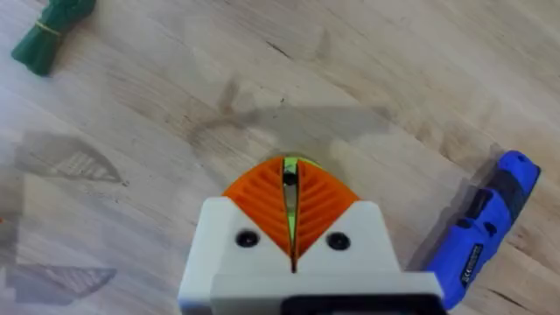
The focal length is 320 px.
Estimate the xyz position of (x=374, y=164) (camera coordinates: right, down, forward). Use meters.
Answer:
(0.103, 0.014, 0.371)

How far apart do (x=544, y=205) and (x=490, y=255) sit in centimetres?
11.0

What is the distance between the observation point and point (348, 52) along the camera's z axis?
353mm

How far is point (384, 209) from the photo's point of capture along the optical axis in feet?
1.246

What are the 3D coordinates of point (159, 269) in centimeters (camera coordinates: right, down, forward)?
(-13.8, 13.0, 35.9)

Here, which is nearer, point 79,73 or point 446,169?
point 79,73

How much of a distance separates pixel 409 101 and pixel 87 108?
346 millimetres

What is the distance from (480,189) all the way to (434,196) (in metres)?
0.052

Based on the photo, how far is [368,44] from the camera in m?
0.354

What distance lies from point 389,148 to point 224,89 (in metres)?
0.197

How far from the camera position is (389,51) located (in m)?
0.358

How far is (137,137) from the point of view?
340 mm

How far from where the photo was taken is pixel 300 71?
35.0cm

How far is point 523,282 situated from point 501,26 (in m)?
0.315

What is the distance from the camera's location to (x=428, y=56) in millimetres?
363

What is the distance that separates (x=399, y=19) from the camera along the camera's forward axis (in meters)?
0.355

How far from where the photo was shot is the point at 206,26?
33.4 cm

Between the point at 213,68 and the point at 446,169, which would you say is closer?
the point at 213,68

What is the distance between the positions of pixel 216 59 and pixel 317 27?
4.42 inches

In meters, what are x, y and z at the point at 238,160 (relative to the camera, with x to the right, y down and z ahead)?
(-0.051, 0.009, 0.354)

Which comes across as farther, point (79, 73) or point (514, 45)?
point (514, 45)
